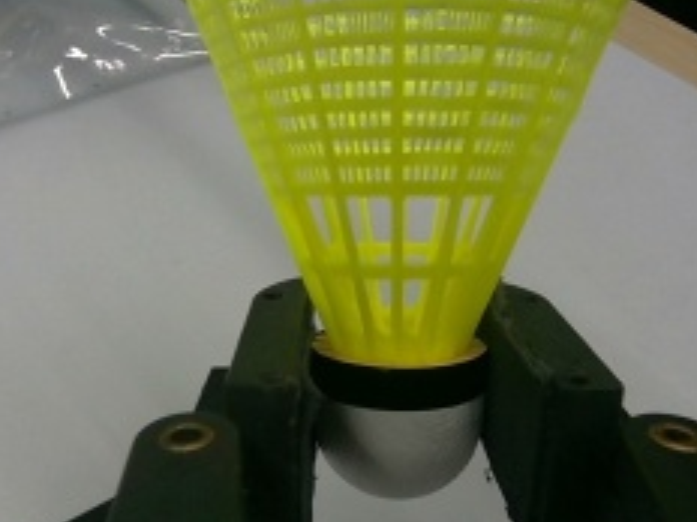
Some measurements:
Prompt: I want to know how far the surface at column 100, row 4 is from the camera. Use cm.
Response: 28 cm

Prompt: I want to know how far the surface at column 545, row 118 is from the camera. Use cm.
Response: 6 cm

Prompt: I want to know how far the shuttlecock at column 413, row 130 is from the camera. Use cm.
Response: 6 cm

Prompt: I want to know how far the surface at column 620, row 52 is from the camera. Use cm.
Response: 30 cm

Prompt: I want to know how far the surface at column 298, row 49 is from the camera. Use cm.
Response: 6 cm

